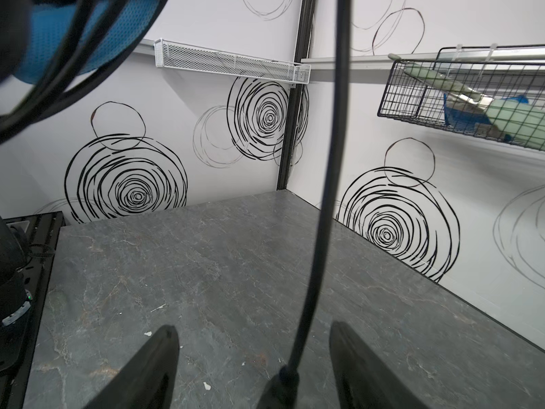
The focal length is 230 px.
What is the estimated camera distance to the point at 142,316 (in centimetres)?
35.3

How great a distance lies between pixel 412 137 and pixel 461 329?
0.395 m

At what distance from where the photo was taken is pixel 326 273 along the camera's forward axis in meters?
0.517

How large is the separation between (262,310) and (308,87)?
2.389ft

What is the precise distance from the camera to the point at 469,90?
0.345 m

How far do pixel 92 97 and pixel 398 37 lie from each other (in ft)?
2.457

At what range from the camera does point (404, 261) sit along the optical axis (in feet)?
2.091

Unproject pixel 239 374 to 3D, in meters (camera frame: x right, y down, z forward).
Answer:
(-0.046, 0.216, 0.308)

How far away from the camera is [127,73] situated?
0.532m

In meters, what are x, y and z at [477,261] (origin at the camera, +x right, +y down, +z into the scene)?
(0.430, 0.112, 0.524)

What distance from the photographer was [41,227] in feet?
1.607

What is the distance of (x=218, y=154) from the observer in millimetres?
759

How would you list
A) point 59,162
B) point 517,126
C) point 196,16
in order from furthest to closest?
point 196,16, point 59,162, point 517,126

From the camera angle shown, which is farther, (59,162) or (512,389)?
(59,162)

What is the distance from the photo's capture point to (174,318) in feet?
1.181

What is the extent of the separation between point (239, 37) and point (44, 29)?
662mm

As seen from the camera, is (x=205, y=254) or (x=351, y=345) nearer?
(x=351, y=345)
